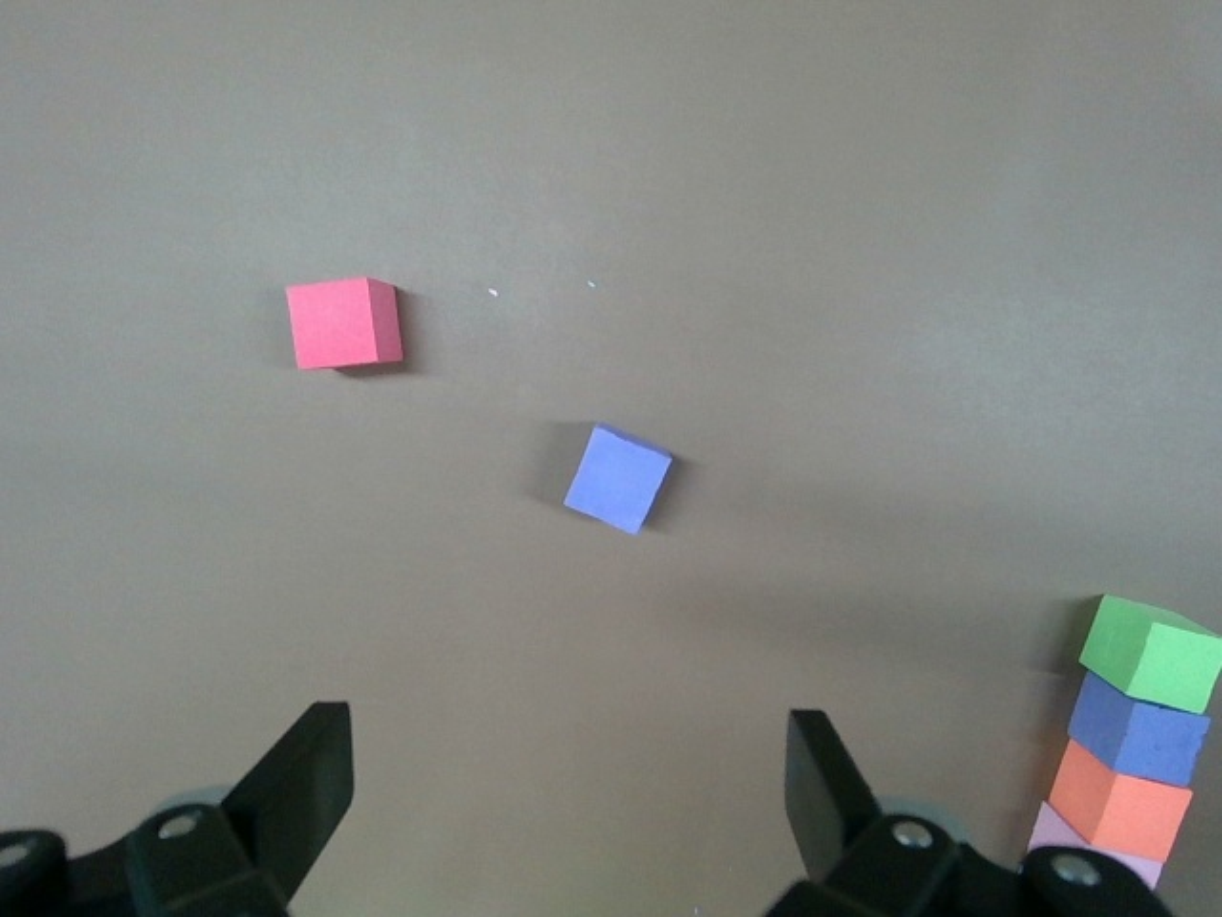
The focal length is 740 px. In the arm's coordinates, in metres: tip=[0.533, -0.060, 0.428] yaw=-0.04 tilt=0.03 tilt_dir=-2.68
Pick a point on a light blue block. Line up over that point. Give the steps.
Light blue block: pixel (621, 469)
Where the gripper would land: (616, 500)
Offset right in the picture ~ 0.004 m
Offset up in the picture ~ 0.023 m
Picture right, in the arm's axes = (cos(yaw), sin(yaw)) = (cos(-0.04), sin(-0.04)) = (0.999, -0.040)
Picture up, in the arm's axes = (-sin(yaw), cos(yaw)) = (0.040, 0.999)
Move = offset right * picture right + offset up * picture up = 0.004 * (0.999, -0.040) + 0.023 * (0.040, 0.999) = (0.005, 0.023) m
New position = tip + move = (0.533, -0.060) + (0.005, 0.023) = (0.538, -0.037) m
Distance to move = sqrt(0.005**2 + 0.023**2) = 0.024 m
Lined up already (within 0.02 m)? 0.024 >= 0.02, so no
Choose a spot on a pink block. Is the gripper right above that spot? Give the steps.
Pink block: pixel (346, 319)
Where the gripper would land: (616, 500)
Offset right in the picture ~ -0.188 m
Offset up in the picture ~ 0.133 m
Picture right, in the arm's axes = (cos(yaw), sin(yaw)) = (cos(-0.04), sin(-0.04)) = (0.999, -0.040)
Picture up, in the arm's axes = (-sin(yaw), cos(yaw)) = (0.040, 0.999)
Move = offset right * picture right + offset up * picture up = -0.188 * (0.999, -0.040) + 0.133 * (0.040, 0.999) = (-0.182, 0.140) m
New position = tip + move = (0.533, -0.060) + (-0.182, 0.140) = (0.351, 0.080) m
Distance to move = sqrt((-0.182)**2 + 0.140**2) = 0.230 m
Lined up (within 0.02 m)? 0.230 >= 0.02, so no
